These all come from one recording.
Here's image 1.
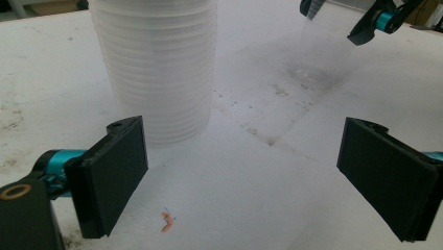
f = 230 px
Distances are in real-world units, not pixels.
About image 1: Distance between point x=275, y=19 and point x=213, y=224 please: 15.5 in.
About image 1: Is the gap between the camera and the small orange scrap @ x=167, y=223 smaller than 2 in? No.
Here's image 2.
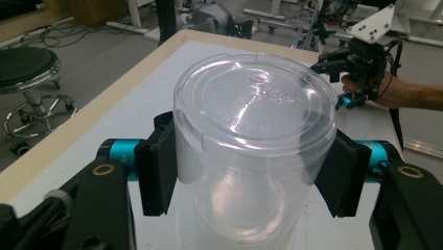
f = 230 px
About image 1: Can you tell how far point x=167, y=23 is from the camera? 4.3 in.
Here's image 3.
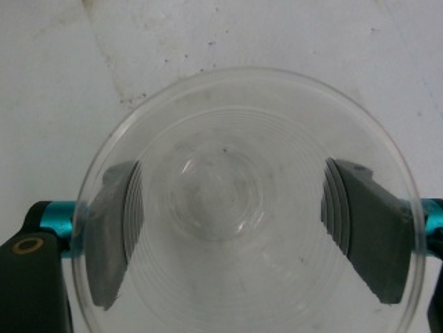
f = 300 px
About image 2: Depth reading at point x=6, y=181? 12.8 in.
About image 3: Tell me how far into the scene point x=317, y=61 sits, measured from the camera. 6.6 in.
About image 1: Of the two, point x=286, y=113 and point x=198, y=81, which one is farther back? Point x=286, y=113.
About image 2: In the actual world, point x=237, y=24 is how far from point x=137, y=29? 37.3 in.
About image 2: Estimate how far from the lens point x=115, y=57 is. 71.2 in.
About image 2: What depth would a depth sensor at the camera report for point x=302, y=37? 82.5 in.
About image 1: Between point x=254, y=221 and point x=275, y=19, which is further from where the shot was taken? Point x=275, y=19.
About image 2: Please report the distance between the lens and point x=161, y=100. 17.6 in.
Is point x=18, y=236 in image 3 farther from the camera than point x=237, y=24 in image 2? No.
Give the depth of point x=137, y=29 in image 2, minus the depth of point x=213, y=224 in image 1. 78.9 in.
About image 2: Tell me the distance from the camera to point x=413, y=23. 106.0 in.
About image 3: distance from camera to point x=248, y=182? 6.2 in.
